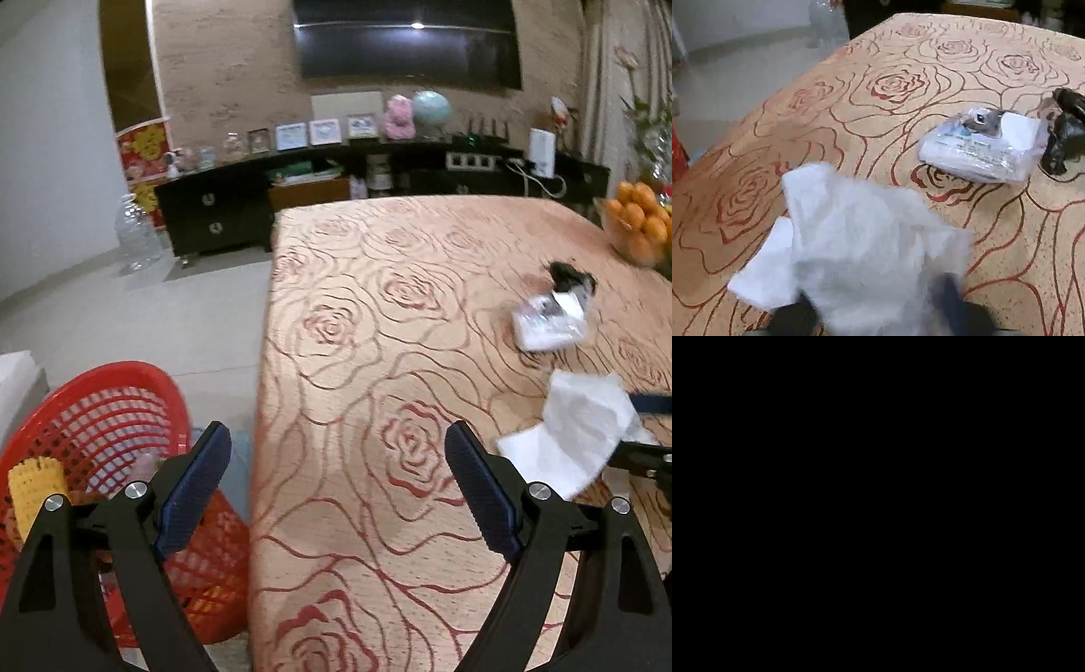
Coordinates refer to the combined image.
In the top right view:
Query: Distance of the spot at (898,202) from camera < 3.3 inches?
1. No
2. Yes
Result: 1
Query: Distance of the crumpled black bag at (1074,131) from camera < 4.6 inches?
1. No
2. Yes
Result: 1
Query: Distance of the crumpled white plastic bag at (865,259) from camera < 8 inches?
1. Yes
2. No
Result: 1
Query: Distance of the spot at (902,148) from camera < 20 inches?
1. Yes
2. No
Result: 1
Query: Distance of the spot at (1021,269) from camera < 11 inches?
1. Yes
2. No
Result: 1
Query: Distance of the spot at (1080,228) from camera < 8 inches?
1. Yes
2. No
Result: 1
